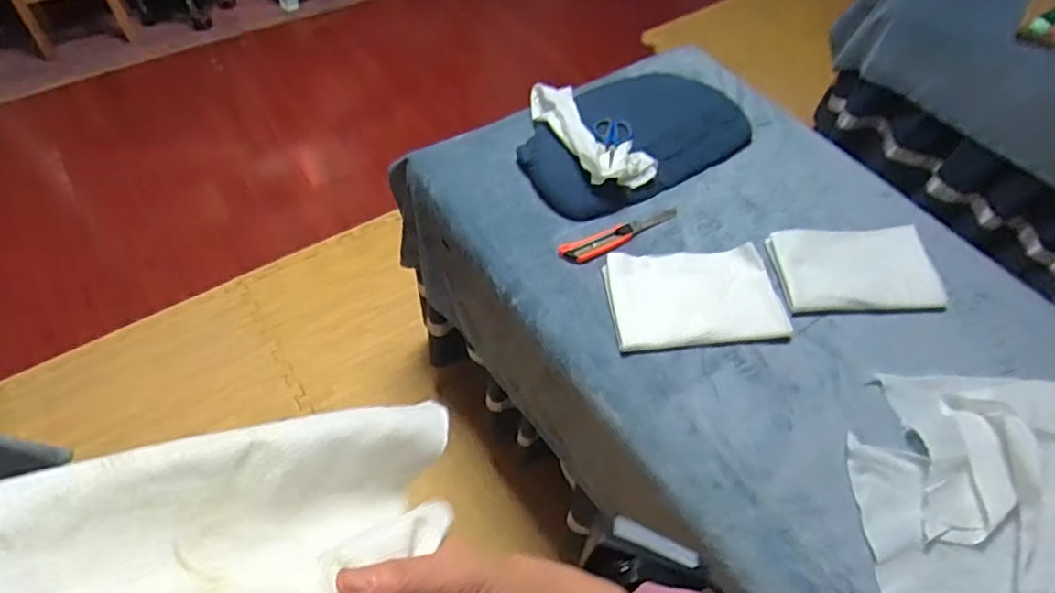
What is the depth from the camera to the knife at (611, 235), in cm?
97.1
